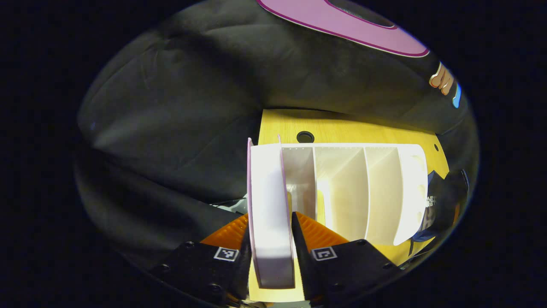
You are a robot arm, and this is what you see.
Tell me the distance between the camera and the white shelf at [384, 188].
=> 20.5 cm
Tell me the distance between the camera and the bench at [341, 128].
=> 39.3 cm
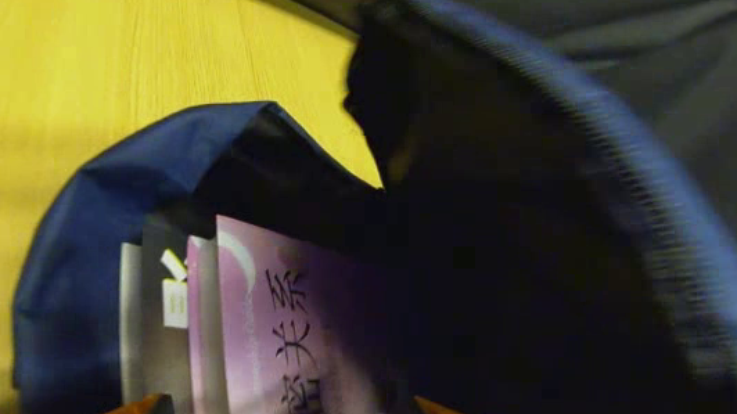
Tell me the distance between the camera and the surface at [40, 166].
=> 20.8 cm
Tell me the distance between the camera and the surface at [86, 319].
=> 17.7 cm
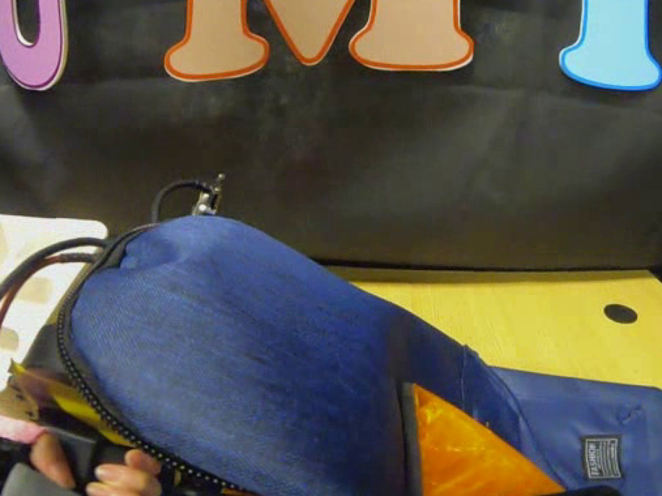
Tell me the distance between the camera and the surface at [549, 287].
=> 56.0 cm
Tell me the distance between the camera and the surface at [508, 52].
=> 39.5 cm
